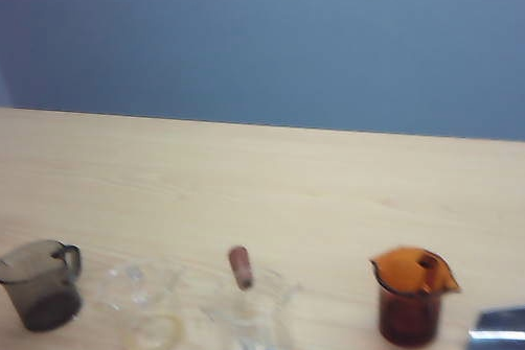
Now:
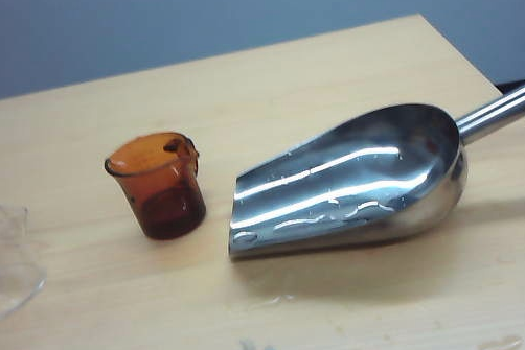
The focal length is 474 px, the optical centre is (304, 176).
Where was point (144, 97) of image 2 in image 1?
[370, 165]
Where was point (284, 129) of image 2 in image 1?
[514, 255]
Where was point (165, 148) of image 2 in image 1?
[421, 263]
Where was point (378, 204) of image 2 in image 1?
out of view
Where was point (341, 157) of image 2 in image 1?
out of view
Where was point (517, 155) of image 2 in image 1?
out of view
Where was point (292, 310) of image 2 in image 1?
out of view
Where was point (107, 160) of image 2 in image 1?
[372, 262]
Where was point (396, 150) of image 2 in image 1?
out of view
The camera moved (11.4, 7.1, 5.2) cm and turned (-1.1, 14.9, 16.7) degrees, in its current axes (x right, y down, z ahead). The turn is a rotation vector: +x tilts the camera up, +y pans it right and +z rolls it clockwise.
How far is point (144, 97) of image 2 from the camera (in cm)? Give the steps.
Same point in image 1: (370, 165)
Lens distortion: small
With the camera's turn undone = (370, 165) rotated by (1.1, -14.9, -16.7) degrees = (240, 155)
Shift in x = 240 - 144 = 96 px
Pixels from centre = 240 - 304 = -64 px
Depth = (focal length * move right - pixels from centre * move ahead) / shift = (474 * 11.4 - (-64) * 5.2) / 96 = (5403.6 - (-332.8)) / 96 = 5736.4 / 96 = 59.8 cm
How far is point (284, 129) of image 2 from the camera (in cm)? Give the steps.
Same point in image 1: (514, 255)
Lens distortion: small
With the camera's turn undone = (514, 255) rotated by (1.1, -14.9, -16.7) degrees = (391, 198)
Shift in x = 391 - 284 = 107 px
Pixels from centre = 391 - 304 = 87 px
Depth = (focal length * move right - pixels from centre * move ahead) / shift = (474 * 11.4 - 87 * 5.2) / 107 = (5403.6 - 452.4) / 107 = 4951.2 / 107 = 46.3 cm
